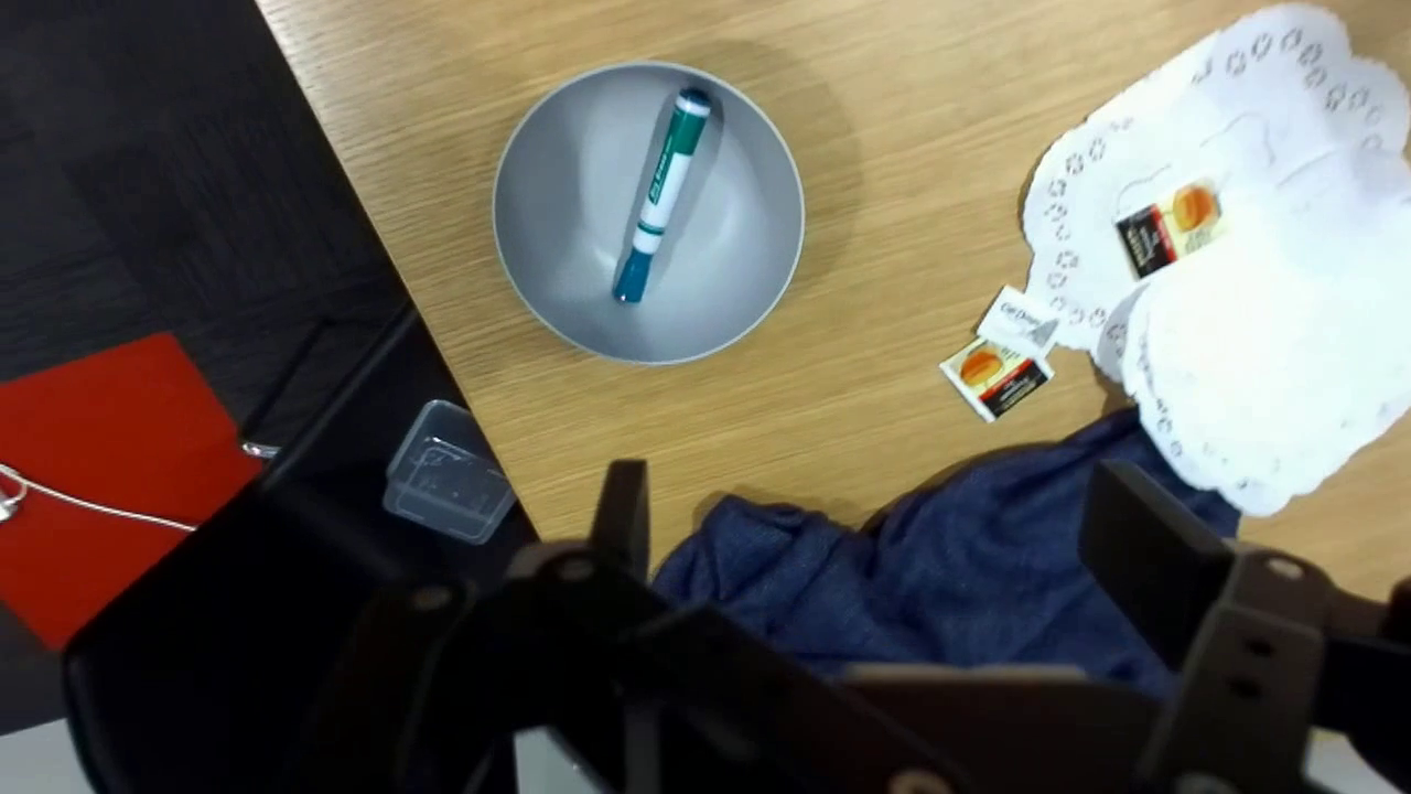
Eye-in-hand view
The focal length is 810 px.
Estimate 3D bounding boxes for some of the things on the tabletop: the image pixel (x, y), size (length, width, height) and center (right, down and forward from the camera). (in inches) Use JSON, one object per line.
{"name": "gray bowl", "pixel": [572, 178], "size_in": [6.6, 6.4, 2.1], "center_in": [-1.2, -4.2, 18.8]}

